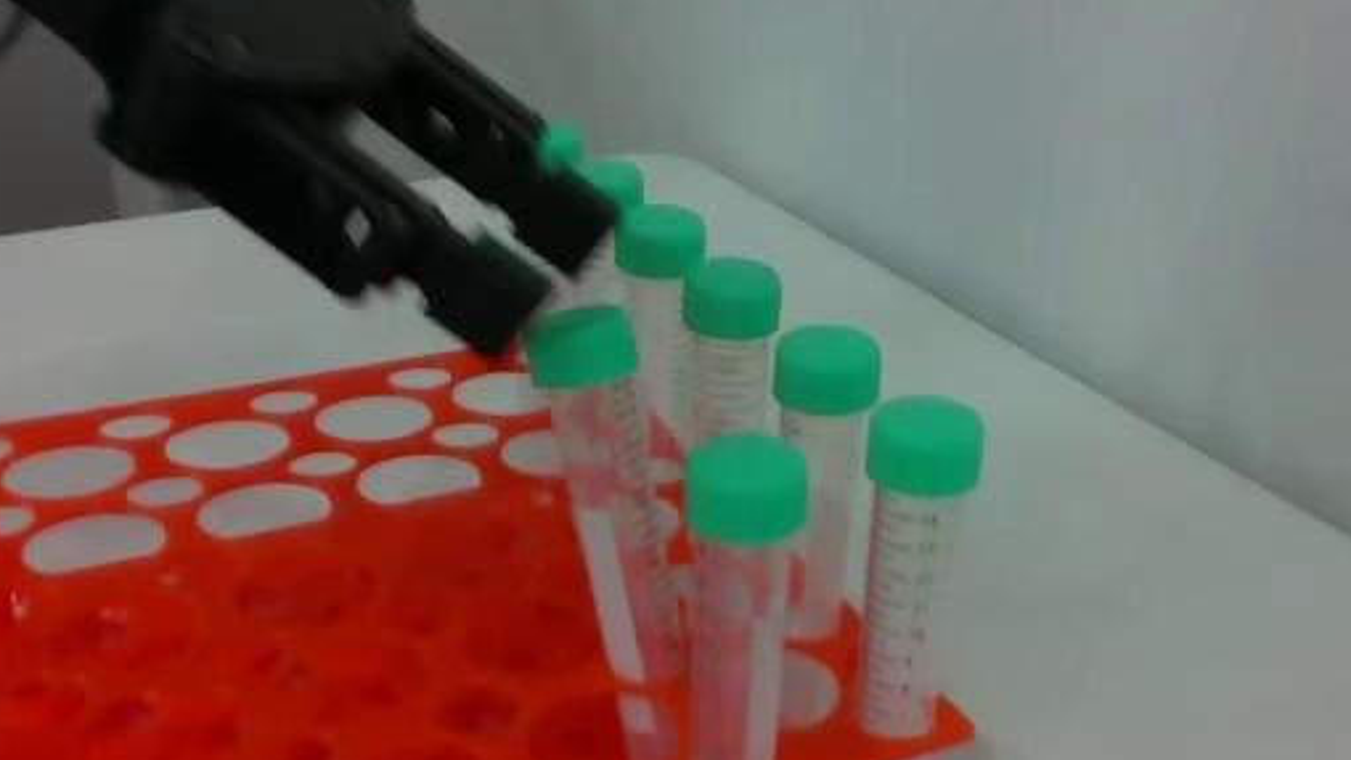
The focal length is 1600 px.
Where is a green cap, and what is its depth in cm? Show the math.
Location: (748, 483)
Opposite edges: (687, 489), (806, 489)
Size in the image = 806 − 687 = 119 px
Real size ≈ 2.1 cm
Depth = focal length × real size / size in the image = 1600 × 2.1 / 119 = 28.2 cm
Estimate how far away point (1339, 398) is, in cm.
53.9
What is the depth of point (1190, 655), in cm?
47.3
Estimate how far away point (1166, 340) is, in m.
0.593
